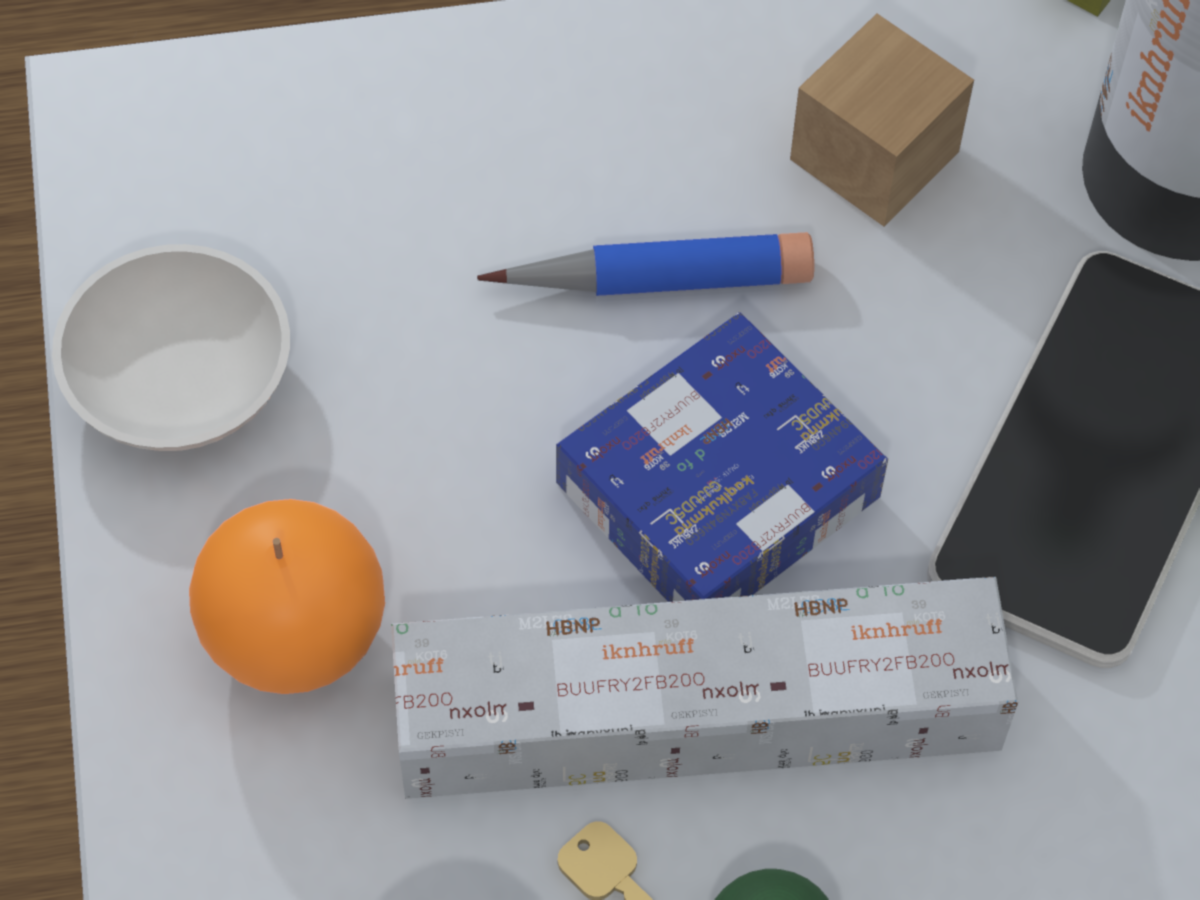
Prompt: How far away does the box at (720, 468) sit from the point where this was shot?
Response: about 37 in

Prompt: which is deeper pixel (255, 9) or pixel (304, 495)
Response: pixel (255, 9)

Prompt: What's the camera depth reading for the block at (880, 119)?
Response: about 39 in

Prompt: How far are the block at (880, 119) and the key at (600, 864) from each other?
Response: about 11 in

Prompt: For this image, determine the depth of the key at (600, 864).
Response: about 35 in

